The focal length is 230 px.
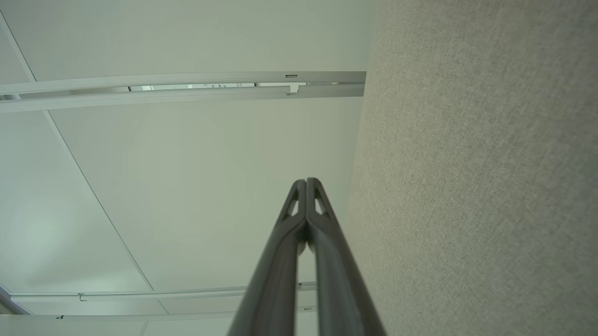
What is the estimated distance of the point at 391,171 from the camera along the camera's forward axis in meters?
0.279

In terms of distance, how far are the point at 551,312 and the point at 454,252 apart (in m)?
0.068

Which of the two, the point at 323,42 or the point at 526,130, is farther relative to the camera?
the point at 323,42

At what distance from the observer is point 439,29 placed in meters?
0.185

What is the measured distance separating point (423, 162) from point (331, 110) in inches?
18.69

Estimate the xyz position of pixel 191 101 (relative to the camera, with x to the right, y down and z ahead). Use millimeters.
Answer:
(-302, -185, 647)

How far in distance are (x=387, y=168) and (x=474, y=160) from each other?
5.38 inches

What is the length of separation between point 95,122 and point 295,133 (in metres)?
0.582

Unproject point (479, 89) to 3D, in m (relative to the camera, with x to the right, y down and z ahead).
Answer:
(0.119, -0.051, 0.149)

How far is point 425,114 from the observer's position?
20.8 cm

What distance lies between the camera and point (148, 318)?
1.174 metres

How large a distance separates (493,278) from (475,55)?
5.84 inches

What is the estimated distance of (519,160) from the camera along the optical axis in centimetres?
12.6

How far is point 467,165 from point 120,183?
927 mm

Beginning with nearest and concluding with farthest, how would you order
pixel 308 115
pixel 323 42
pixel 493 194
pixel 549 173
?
pixel 549 173
pixel 493 194
pixel 323 42
pixel 308 115

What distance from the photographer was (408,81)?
23.6cm

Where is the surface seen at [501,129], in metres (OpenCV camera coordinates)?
(0.123, -0.022, 0.136)

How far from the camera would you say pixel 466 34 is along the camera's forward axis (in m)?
0.157

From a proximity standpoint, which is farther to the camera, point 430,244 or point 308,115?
point 308,115

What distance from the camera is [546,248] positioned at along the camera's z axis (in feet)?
0.375

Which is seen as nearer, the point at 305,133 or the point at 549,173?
the point at 549,173

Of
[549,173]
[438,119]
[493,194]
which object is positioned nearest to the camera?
[549,173]

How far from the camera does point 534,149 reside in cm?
11.7
